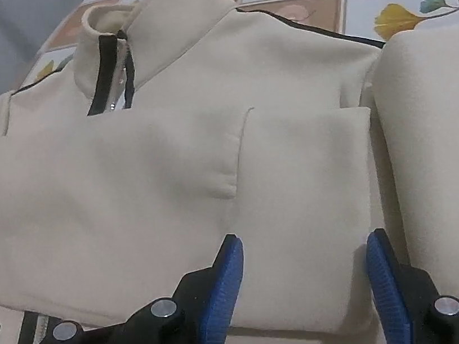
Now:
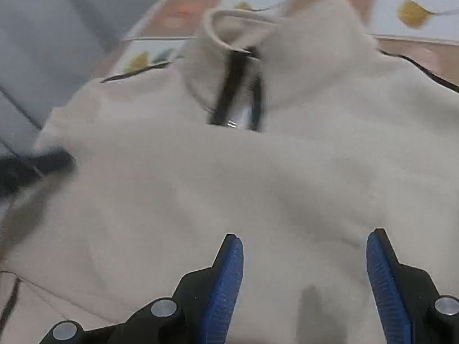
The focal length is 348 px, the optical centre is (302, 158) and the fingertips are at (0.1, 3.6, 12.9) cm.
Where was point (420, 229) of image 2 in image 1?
[283, 167]
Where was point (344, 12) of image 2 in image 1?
out of view
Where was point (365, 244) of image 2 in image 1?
[231, 195]
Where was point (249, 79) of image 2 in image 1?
[121, 61]
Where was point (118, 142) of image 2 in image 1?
[22, 145]
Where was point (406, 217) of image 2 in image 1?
[268, 157]
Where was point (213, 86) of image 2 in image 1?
[92, 75]
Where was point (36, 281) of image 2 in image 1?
out of view
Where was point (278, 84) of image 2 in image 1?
[145, 59]
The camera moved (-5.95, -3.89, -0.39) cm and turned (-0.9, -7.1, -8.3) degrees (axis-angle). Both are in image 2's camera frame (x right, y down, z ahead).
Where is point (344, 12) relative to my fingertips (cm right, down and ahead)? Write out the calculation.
In image 1: out of view, so can't triangulate
Estimated depth ~ 24.3 cm
Right of the camera ~ 3.1 cm
Down from the camera ~ -10.9 cm
From the fingertips = (right, down, depth) - fingertips = (3.1, -10.9, 24.3) - (0.1, 3.6, 12.9) = (3.0, -14.5, 11.4) cm
Between the fingers? no
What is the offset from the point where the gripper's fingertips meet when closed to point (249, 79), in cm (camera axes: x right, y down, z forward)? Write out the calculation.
In image 1: (121, 61)
Lens distortion: too large to triangulate
Estimated depth ~ 26.1 cm
Right of the camera ~ -4.1 cm
Down from the camera ~ -6.1 cm
From the fingertips = (right, down, depth) - fingertips = (-4.1, -6.1, 26.1) - (0.1, 3.6, 12.9) = (-4.2, -9.7, 13.2) cm
Between the fingers? no
